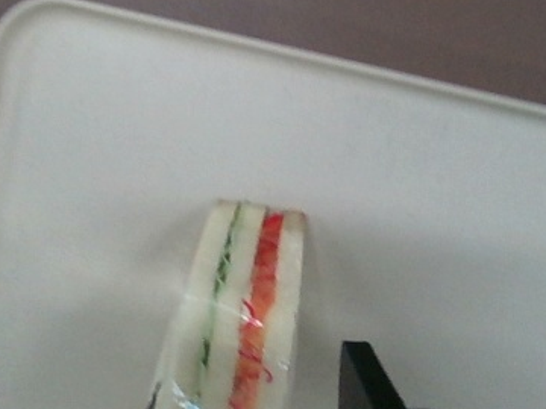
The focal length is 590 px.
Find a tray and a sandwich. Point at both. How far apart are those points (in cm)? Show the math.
Tray: pixel (452, 184), depth ≈ 29.3 cm
Sandwich: pixel (235, 356), depth ≈ 23.5 cm
Gap across the image ≈ 12.9 cm
Depth gap = 29.3 − 23.5 = 5.8 cm
Total distance = √(gap across the image² + depth gap²) = √(12.9² + 5.8²) = 14.1 cm
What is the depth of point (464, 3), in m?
0.286
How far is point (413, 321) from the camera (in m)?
0.301
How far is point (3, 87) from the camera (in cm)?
30.2
